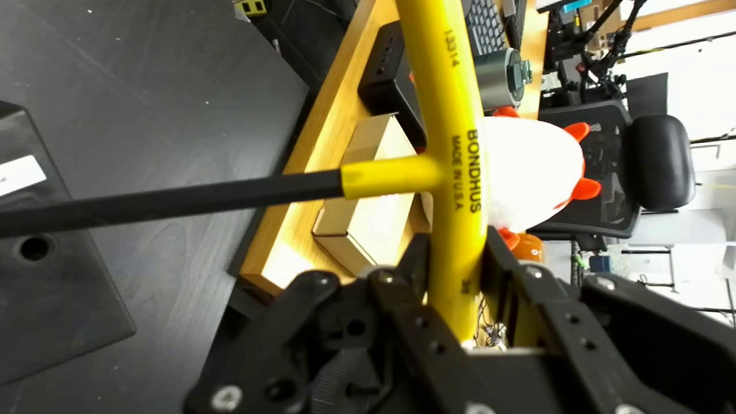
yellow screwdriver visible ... yes
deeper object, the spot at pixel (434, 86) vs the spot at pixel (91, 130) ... the spot at pixel (91, 130)
